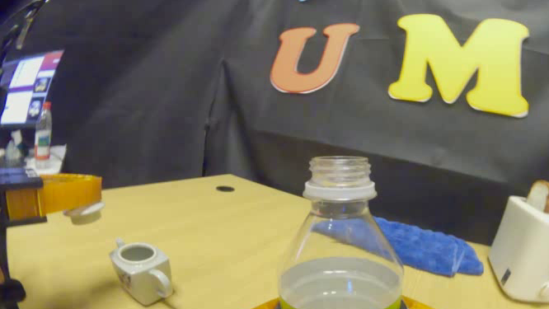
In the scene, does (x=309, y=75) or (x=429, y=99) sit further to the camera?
(x=309, y=75)

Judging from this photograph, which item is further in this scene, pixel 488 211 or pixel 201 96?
pixel 201 96

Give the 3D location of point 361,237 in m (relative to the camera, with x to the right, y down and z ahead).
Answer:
(0.035, 0.040, 0.100)

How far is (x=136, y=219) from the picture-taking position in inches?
19.94

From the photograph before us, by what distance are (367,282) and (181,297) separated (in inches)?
11.03

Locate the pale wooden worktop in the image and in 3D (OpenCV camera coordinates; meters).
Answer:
(211,225), at (-0.137, 0.159, 0.520)

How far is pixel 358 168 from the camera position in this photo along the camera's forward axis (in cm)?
10.9

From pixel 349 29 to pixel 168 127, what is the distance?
0.816m

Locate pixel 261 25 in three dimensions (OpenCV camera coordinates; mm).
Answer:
(-97, -656, 1060)

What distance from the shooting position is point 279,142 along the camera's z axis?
865mm

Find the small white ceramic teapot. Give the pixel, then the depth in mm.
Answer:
(142, 272), 240 mm

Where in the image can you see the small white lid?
(84, 212)

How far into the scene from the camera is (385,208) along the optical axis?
605 mm

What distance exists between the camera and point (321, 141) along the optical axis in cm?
74.8

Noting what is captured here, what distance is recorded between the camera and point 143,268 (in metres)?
0.245

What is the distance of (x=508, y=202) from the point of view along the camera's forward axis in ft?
1.156

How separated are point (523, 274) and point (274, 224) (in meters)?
0.492

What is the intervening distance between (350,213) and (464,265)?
42.5 cm

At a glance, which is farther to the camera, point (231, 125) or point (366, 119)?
point (231, 125)

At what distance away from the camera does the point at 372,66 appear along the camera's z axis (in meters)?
0.669
